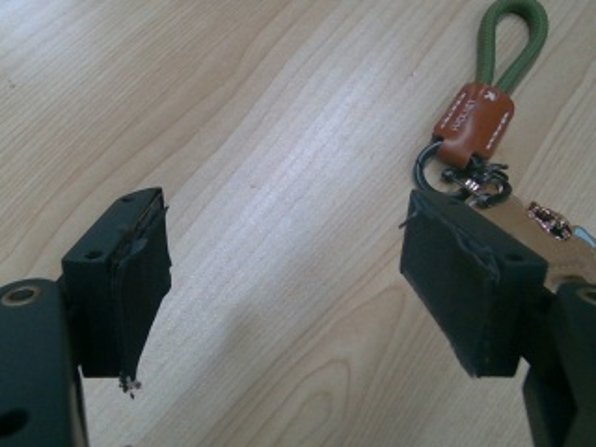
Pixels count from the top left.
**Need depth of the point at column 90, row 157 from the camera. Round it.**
18 cm

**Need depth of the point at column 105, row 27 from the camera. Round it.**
21 cm

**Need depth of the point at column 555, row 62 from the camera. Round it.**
21 cm

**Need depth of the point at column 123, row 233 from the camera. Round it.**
8 cm

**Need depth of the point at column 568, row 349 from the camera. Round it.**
6 cm

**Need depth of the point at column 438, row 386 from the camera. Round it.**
16 cm

